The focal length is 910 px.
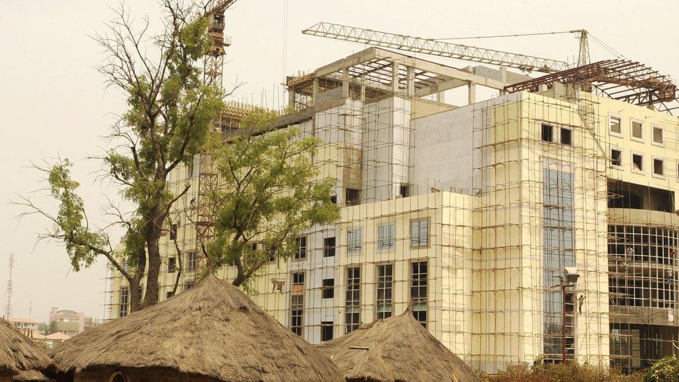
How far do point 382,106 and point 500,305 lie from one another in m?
14.5

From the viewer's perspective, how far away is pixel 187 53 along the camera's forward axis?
31.4 m

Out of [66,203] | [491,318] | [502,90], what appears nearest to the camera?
[66,203]

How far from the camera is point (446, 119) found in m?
53.9

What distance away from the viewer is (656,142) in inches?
2199

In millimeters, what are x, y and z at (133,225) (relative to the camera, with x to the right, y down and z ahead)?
(-7079, 1165, 31037)

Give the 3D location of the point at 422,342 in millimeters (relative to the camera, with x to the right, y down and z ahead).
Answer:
(2157, 3933, 23795)

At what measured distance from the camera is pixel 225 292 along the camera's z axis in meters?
19.1

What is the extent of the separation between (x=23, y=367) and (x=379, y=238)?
38377 millimetres

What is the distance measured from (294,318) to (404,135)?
42.5 feet

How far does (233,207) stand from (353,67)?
30.2 metres

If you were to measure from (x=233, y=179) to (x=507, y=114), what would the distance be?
70.8 feet

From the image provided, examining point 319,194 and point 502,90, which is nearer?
point 319,194

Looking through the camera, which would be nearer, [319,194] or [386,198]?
[319,194]

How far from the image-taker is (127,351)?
16.8m

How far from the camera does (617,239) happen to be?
2103 inches

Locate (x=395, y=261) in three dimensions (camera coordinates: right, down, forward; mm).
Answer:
(3049, 3866, 50406)

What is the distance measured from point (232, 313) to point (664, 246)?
41.2m

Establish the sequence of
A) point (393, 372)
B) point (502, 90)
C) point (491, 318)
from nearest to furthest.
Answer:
point (393, 372) < point (491, 318) < point (502, 90)

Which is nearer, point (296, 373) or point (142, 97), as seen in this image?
point (296, 373)

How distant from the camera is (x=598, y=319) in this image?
4923 cm

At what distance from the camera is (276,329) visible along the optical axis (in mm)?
19183

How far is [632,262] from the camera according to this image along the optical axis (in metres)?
52.6
